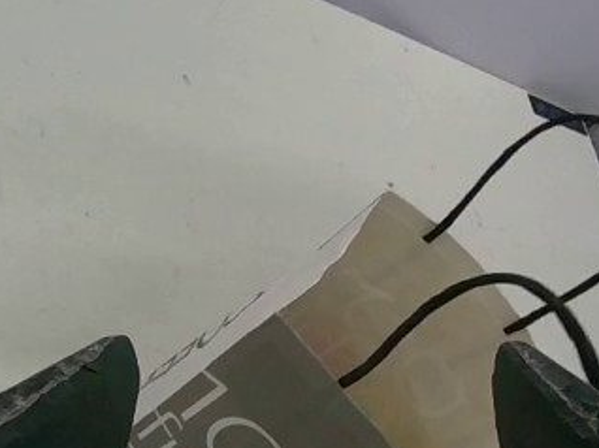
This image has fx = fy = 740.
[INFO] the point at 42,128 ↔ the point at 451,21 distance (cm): 49.8
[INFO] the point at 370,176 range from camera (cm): 67.6
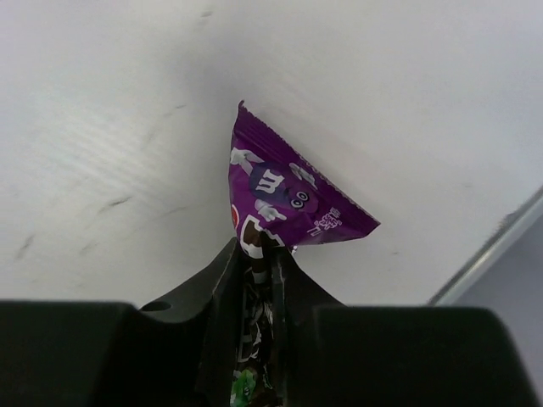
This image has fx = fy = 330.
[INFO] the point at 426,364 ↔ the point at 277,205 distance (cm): 8.9
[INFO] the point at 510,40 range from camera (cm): 12.8
